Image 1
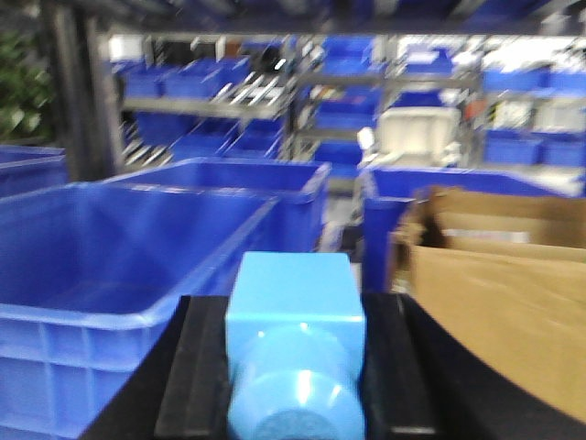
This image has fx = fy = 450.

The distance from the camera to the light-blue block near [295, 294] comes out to 10.1 cm.
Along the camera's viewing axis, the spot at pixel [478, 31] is 93.0 cm out.
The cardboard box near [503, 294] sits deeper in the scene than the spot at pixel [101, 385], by 5.4 cm.
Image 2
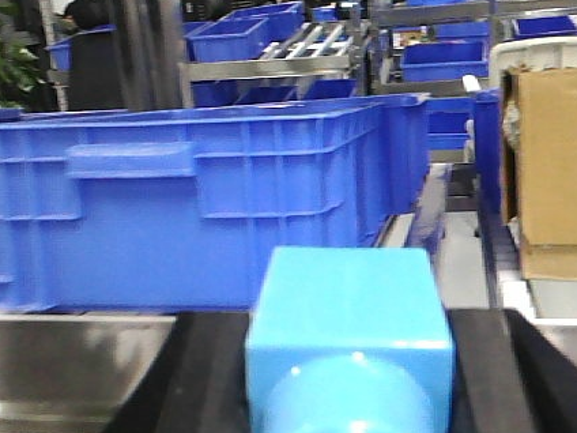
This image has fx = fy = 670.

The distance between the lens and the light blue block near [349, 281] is 10.8 cm.
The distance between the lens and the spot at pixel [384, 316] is 9.9 cm.
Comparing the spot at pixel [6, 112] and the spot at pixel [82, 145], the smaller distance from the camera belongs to the spot at pixel [82, 145].
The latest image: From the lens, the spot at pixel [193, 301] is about 56.9 cm away.
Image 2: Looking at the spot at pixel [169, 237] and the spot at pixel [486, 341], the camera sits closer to the spot at pixel [486, 341].
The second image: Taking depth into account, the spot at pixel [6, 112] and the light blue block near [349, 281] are 94.2 cm apart.
